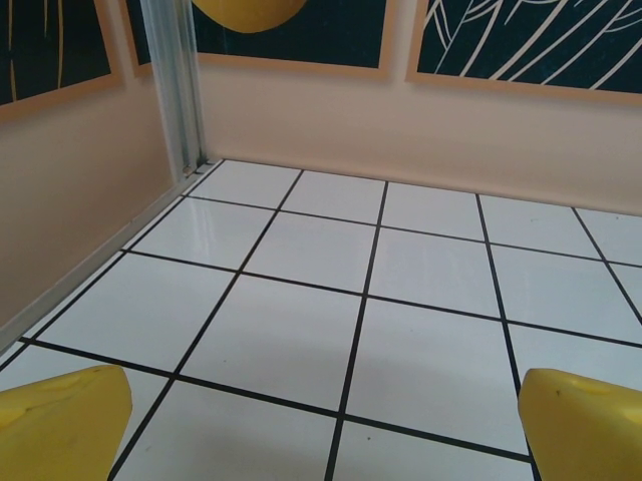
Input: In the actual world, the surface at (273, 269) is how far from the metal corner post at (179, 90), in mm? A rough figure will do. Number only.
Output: 276
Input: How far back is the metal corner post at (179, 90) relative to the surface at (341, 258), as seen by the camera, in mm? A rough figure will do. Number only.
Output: 126
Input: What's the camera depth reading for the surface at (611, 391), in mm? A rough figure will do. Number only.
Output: 77
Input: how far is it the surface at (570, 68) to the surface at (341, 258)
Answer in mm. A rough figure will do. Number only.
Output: 303
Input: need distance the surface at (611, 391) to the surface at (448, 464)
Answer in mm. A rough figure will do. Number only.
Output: 144
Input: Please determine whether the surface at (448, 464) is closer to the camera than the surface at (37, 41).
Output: yes
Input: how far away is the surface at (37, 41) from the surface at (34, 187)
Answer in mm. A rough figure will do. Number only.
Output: 115
